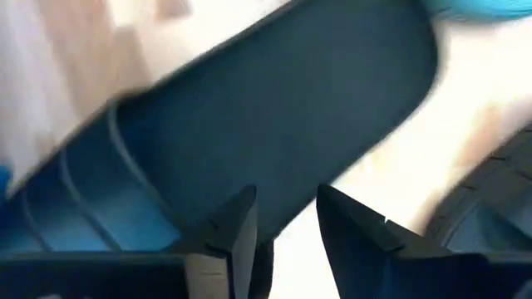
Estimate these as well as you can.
Where do I need to move, side to side and up and down, to be pointing at the black slide @ (274, 124) (centimetres)? 0.7 left, 2.2 up
How far is it, along the gripper's heading, from the fingertips to the black slide @ (274, 124) (centimetres)? Number only. 3.6
